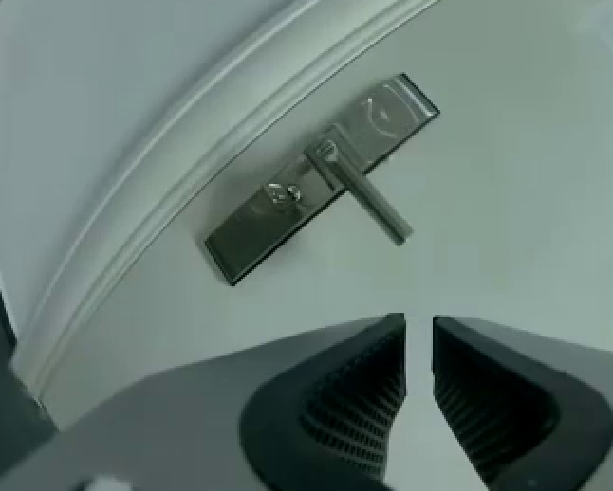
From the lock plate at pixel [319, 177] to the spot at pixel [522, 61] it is 0.297 metres.
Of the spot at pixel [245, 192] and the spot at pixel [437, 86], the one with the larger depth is the spot at pixel [245, 192].
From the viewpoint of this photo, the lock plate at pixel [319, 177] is 0.326 metres away.
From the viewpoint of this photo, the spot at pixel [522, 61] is 0.232 metres away.
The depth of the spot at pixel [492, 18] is 0.239 metres.
